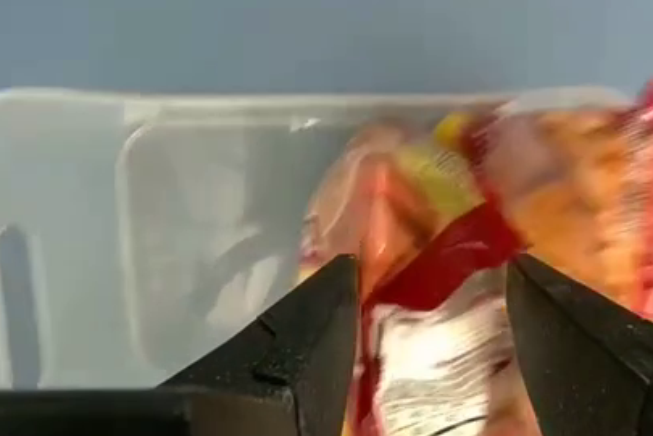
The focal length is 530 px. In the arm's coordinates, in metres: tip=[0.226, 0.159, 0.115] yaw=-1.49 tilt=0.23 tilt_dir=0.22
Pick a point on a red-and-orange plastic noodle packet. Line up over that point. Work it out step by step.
Red-and-orange plastic noodle packet: at (528, 212)
Where the gripper would land: (440, 268)
Gap right in the picture ≈ 0.024 m
Gap up in the picture ≈ 0.010 m
Picture right, in the arm's axes = (cos(yaw), sin(yaw)) = (cos(-1.49), sin(-1.49)) = (0.081, -0.997)
Picture up, in the arm's axes = (-sin(yaw), cos(yaw)) = (0.997, 0.081)
Move = gap right × picture right + gap up × picture up = 0.024 × (0.081, -0.997) + 0.010 × (0.997, 0.081) = (0.012, -0.023) m
Target = tip + move = (0.226, 0.159) + (0.012, -0.023) = (0.238, 0.136) m
Distance to move = √(0.012² + (-0.023)²) = 0.026 m
Lined up before moving (within 0.02 m)? 0.026 ≥ 0.02, so no
